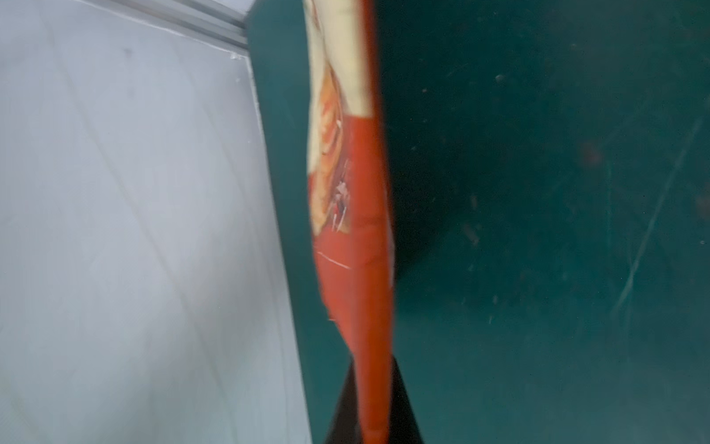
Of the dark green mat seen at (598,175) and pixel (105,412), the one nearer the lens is the dark green mat seen at (598,175).
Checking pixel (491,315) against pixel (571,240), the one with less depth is pixel (571,240).
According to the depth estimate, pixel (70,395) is 8.9 inches from the camera.
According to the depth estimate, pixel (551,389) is 5.2 inches from the camera.
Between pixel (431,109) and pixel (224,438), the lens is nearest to pixel (431,109).
